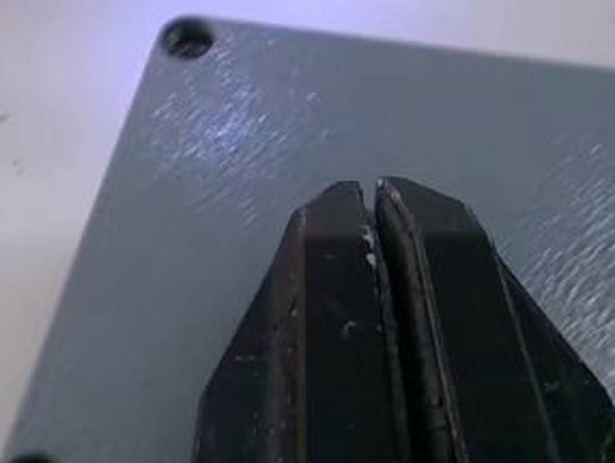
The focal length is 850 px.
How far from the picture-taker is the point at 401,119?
0.12m

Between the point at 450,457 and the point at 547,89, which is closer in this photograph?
the point at 450,457

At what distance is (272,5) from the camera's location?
204 millimetres

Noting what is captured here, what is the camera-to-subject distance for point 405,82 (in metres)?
0.12

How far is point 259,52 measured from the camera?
0.12 m

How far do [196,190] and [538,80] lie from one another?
49 mm

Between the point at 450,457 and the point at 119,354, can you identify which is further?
the point at 119,354

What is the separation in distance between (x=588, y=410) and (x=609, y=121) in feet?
0.19

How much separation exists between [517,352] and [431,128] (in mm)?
52

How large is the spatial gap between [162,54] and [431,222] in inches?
2.21

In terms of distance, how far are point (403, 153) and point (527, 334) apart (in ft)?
0.15

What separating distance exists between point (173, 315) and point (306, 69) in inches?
1.56

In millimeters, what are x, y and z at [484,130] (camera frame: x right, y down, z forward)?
(24, -14, 113)

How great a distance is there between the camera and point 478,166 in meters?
0.11

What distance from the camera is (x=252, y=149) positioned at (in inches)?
4.55

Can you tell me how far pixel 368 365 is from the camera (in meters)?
0.07

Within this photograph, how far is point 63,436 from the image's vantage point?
0.10 meters

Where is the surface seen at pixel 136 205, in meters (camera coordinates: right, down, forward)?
(-0.023, -0.004, 0.115)

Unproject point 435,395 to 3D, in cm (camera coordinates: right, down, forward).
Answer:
(0.9, 1.2, 6.5)

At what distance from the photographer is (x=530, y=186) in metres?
0.11
